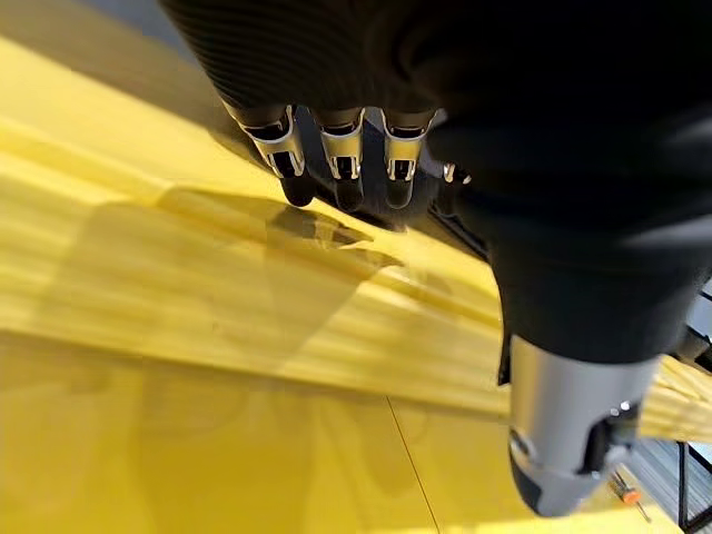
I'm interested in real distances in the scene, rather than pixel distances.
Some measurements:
Input: I'm wondering how far the point at (590,338) is from the point at (102,168).
Output: Roughly 5.0 inches in a straight line.
Input: What distance is the point at (527,399) from the camera at?
Output: 2.9 inches.
Input: How far off is the point at (447,303) from whoever took this picture?
Output: Somewhere near 5.7 inches.
Input: Of the point at (94,99) and the point at (150,80), which lies nearer to the camera?
Output: The point at (94,99) sits closer.
Input: Can you see whether the point at (102,168) or the point at (590,338) is farther from the camera?
Output: The point at (102,168) is deeper.
